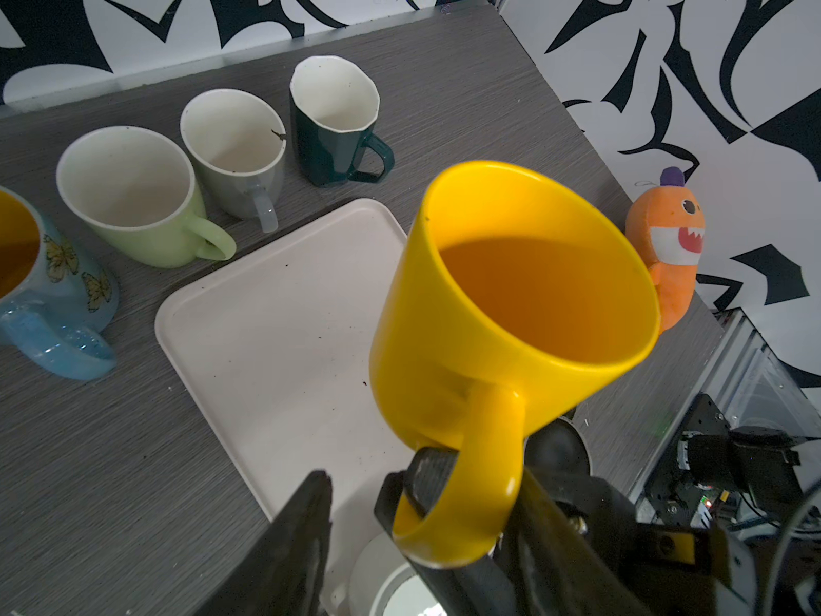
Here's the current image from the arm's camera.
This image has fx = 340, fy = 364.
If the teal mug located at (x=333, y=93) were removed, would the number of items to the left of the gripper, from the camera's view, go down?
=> yes
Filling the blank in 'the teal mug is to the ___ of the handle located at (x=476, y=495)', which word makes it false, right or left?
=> right
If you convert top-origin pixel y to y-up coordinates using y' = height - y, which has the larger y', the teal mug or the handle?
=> the teal mug
